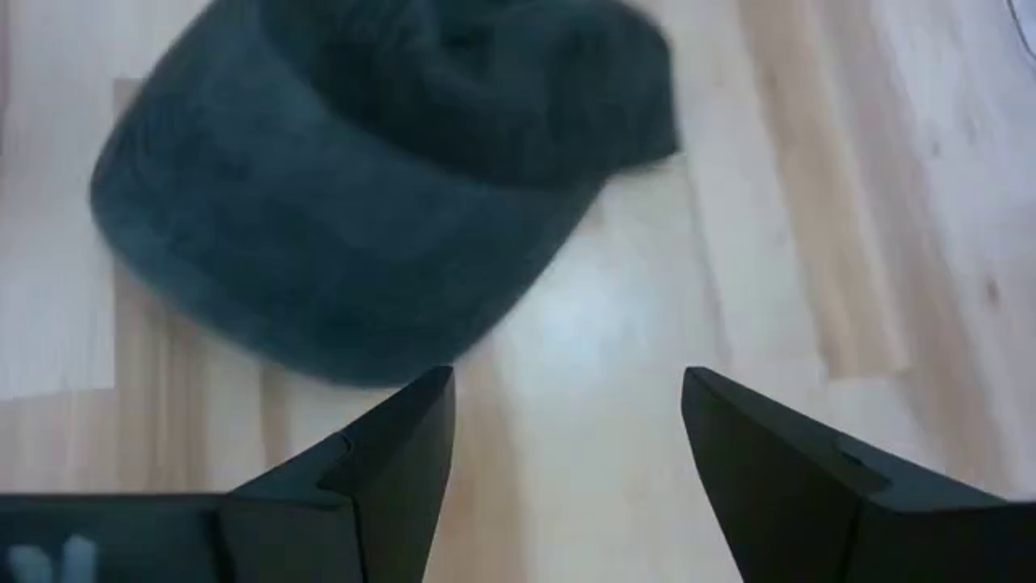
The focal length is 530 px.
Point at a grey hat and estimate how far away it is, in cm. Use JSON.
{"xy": [368, 146], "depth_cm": 16.4}
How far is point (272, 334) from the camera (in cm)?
15.3
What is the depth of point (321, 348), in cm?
15.9
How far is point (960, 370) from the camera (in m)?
0.23
